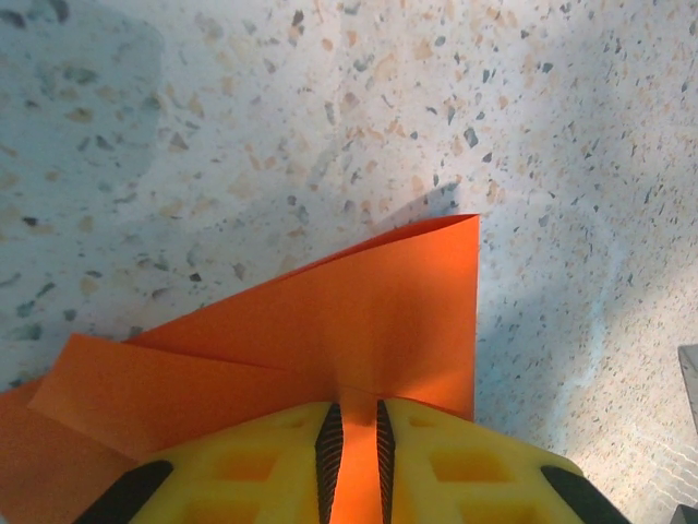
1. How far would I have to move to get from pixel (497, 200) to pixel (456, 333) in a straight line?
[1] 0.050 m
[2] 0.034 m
[2]
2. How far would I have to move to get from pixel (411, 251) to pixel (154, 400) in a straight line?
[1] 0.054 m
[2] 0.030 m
[1]
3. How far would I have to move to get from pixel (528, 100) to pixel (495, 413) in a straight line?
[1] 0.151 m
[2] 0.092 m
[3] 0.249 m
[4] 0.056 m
[2]
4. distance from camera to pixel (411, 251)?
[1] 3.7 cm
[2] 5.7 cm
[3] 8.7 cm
[3]
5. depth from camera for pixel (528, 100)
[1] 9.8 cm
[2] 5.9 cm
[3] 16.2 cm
[1]
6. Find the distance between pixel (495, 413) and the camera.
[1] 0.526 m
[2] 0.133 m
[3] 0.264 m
[2]
